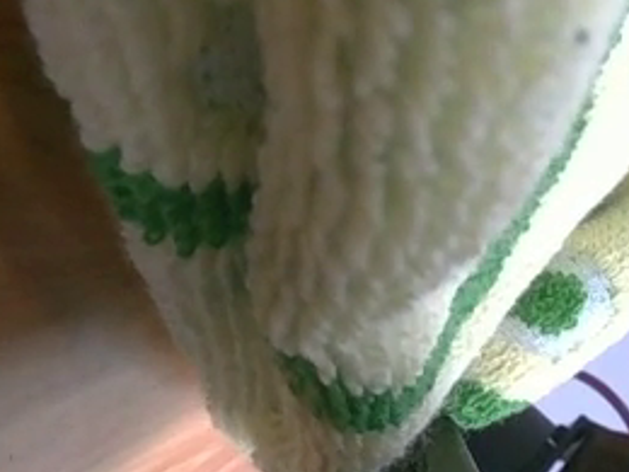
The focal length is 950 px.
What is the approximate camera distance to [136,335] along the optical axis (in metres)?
0.10

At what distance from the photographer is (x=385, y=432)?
3.62 inches

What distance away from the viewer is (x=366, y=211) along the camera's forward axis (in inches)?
2.56

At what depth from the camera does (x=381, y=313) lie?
7.3 centimetres

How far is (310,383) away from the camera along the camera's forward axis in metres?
0.08

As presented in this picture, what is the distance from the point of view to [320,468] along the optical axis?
0.10m

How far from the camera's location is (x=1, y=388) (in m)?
0.08

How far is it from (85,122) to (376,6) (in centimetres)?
1.9

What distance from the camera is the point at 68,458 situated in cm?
11.0

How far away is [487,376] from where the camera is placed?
0.439 feet

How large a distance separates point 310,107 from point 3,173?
19 millimetres

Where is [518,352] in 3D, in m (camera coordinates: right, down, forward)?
(0.030, 0.017, 0.135)

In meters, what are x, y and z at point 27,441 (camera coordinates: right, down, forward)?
(-0.028, 0.020, 0.095)

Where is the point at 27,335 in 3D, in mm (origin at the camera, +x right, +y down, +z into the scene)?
(-23, 8, 78)
